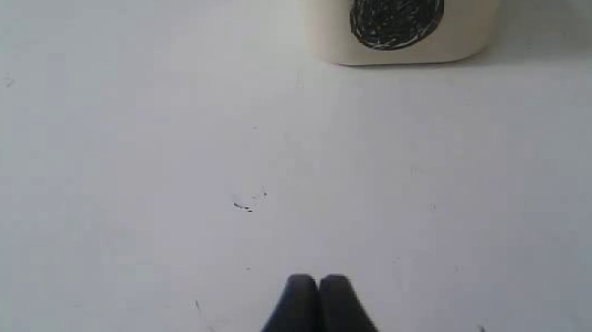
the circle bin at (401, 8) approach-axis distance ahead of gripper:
0.276 m
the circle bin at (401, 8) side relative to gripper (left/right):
right
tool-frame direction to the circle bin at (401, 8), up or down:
up
